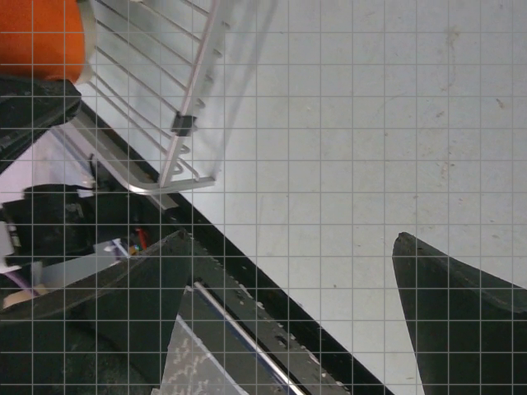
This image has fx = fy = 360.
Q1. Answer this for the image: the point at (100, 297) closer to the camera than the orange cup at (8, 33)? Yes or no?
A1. Yes.

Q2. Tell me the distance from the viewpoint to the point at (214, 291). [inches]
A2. Around 17.0 inches.

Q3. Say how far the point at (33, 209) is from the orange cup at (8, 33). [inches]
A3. Around 8.2 inches.

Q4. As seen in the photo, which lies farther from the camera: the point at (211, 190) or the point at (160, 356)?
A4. The point at (211, 190).

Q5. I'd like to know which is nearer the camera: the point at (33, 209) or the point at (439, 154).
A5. The point at (439, 154).

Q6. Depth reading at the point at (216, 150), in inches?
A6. Around 15.4 inches.

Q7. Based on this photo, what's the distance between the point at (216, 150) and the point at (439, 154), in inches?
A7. Around 9.1 inches.

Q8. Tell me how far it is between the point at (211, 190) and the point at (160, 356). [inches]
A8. Around 11.6 inches.

